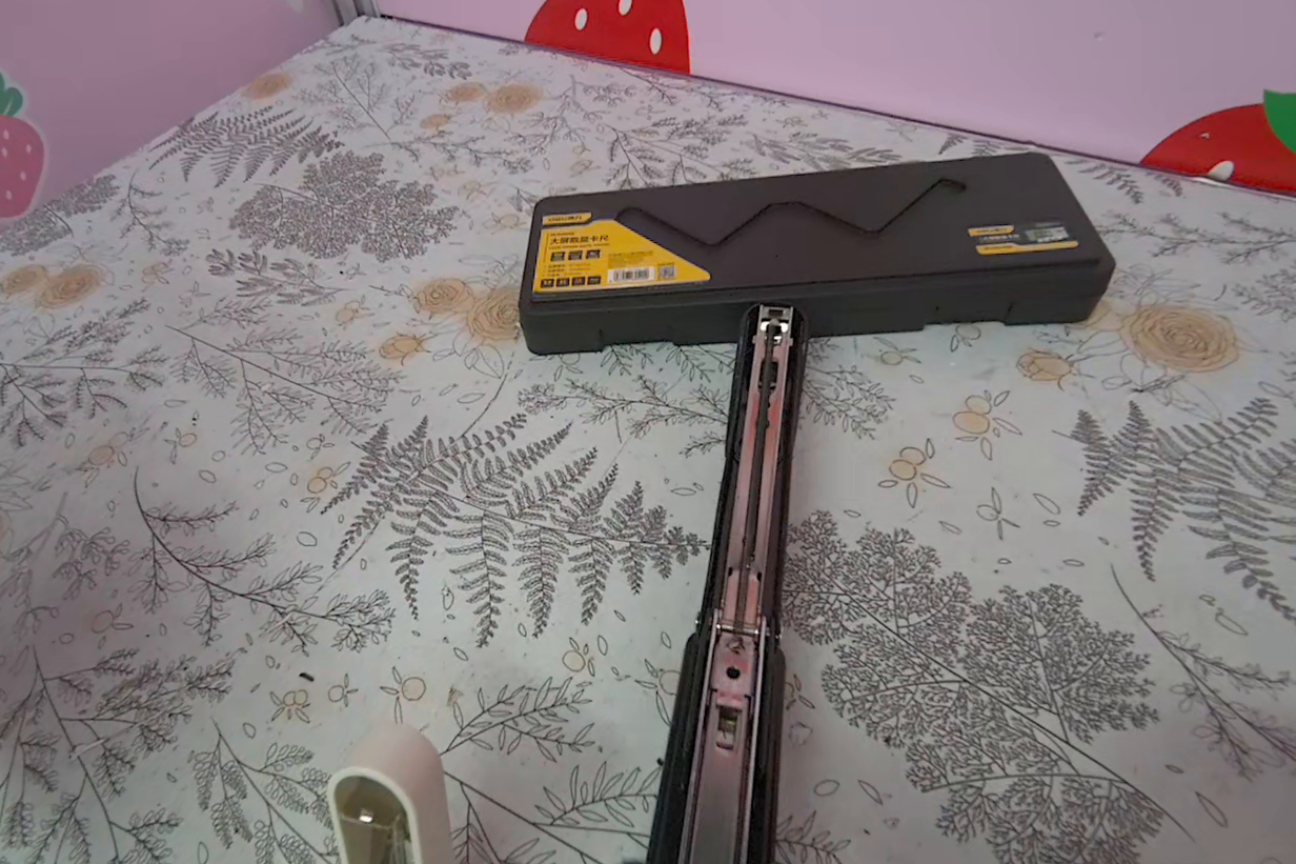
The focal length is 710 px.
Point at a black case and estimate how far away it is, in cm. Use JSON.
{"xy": [898, 247], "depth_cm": 30.6}
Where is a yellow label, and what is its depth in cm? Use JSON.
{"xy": [590, 256], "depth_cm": 33.0}
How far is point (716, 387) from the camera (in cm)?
30.8
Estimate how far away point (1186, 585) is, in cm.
22.9
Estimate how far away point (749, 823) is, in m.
0.189
